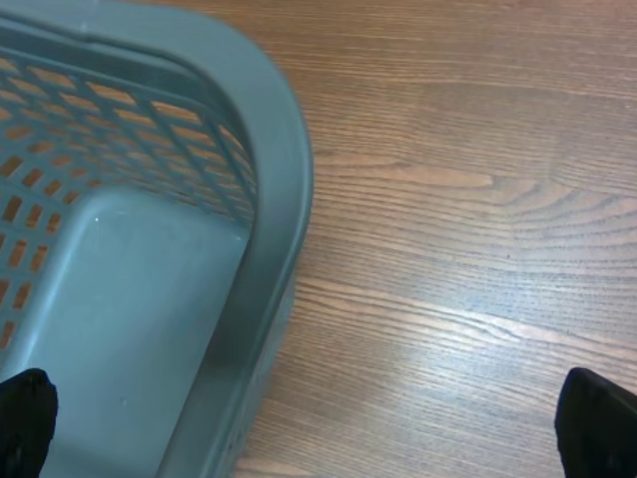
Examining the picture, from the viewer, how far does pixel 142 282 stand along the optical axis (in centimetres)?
42.4

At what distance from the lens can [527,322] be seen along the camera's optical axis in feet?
1.268

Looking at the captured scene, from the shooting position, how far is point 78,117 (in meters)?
0.266

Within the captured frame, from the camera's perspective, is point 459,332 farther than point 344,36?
No

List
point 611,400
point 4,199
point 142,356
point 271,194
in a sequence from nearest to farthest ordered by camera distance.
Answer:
point 611,400, point 271,194, point 4,199, point 142,356

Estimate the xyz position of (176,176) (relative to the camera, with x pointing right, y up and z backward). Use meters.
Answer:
(-0.102, 0.045, -0.320)

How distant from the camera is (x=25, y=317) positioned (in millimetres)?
414

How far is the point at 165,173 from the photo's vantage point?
1.060 feet

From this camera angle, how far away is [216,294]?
16.24 inches

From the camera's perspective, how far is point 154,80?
0.180 meters

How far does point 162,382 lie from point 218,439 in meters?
0.305

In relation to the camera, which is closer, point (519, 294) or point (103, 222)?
point (519, 294)

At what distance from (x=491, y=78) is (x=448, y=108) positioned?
1.92 inches

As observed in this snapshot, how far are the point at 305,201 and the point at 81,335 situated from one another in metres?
0.372

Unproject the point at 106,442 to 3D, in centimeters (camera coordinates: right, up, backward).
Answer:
(-19.2, -18.4, -39.9)

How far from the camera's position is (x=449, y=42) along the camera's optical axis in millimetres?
442

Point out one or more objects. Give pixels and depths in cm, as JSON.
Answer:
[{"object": "grey plastic basket", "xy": [282, 166], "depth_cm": 14.3}]

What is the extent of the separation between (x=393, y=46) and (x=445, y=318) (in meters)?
0.266
